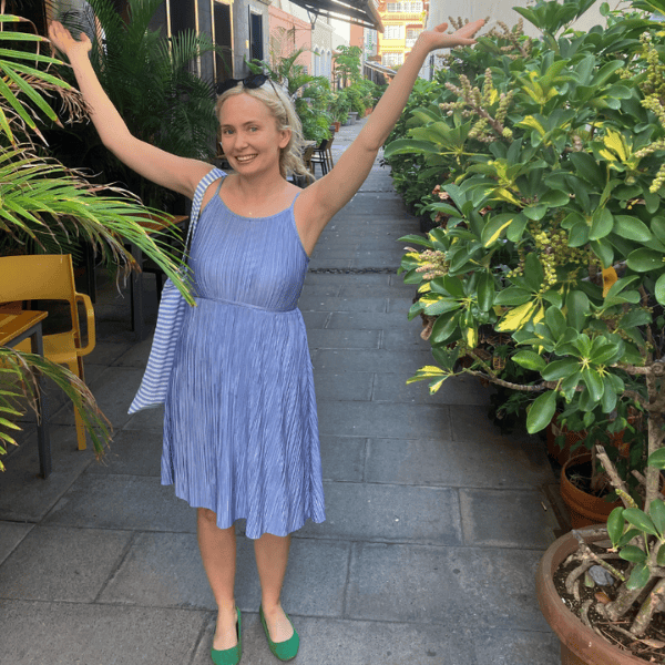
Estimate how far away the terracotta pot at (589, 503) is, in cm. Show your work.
Opposite edges: (577, 454), (601, 523)
Real size ≈ 28.3 cm
Size in the image = sqrt((601 - 577)^2 + (523 - 454)^2) = 73 px
Focal length ≈ 730 px
Depth = focal length * real size / size in the image = 730 * 28.3 / 73 = 283.0 cm
